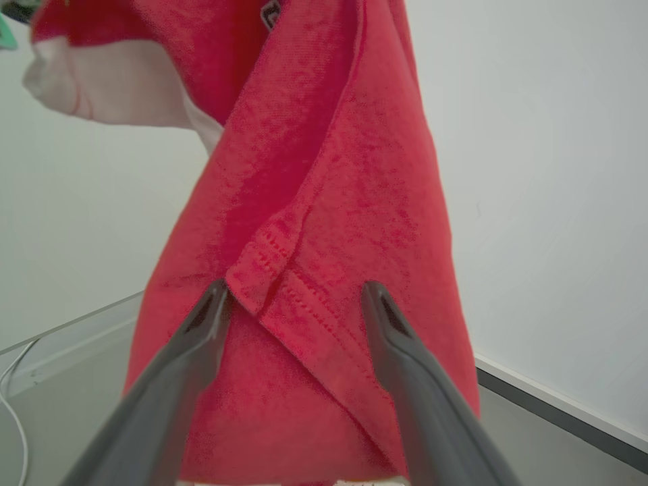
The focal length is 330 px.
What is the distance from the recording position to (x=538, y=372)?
2.130 ft

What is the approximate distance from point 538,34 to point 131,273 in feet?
2.873

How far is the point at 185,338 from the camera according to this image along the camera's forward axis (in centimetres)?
7.9

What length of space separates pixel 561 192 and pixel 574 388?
370 millimetres

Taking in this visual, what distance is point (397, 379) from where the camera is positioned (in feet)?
0.252

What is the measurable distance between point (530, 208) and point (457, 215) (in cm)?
12.2

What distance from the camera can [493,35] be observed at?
0.543m

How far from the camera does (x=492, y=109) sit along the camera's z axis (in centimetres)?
57.4

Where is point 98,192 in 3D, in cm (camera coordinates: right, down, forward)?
(-44.8, -10.2, 62.8)

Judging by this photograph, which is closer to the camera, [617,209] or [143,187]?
[617,209]

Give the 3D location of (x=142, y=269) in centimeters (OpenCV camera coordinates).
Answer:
(-43.2, 6.2, 74.9)

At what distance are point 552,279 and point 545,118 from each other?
26.7 cm

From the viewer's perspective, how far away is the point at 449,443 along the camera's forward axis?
0.195 ft

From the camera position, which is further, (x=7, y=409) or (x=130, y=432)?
(x=7, y=409)

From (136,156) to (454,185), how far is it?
64.4cm

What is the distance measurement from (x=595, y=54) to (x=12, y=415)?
3.543 feet

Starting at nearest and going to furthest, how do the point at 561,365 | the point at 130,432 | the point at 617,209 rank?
the point at 130,432 < the point at 617,209 < the point at 561,365

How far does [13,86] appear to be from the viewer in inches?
19.07

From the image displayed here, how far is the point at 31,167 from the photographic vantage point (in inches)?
20.78

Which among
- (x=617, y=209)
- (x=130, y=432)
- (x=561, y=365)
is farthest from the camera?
(x=561, y=365)

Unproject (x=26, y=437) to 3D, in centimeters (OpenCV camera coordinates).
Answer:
(-49.4, 32.1, 47.3)

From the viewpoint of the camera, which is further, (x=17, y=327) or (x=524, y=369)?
(x=524, y=369)

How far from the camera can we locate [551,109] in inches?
20.64
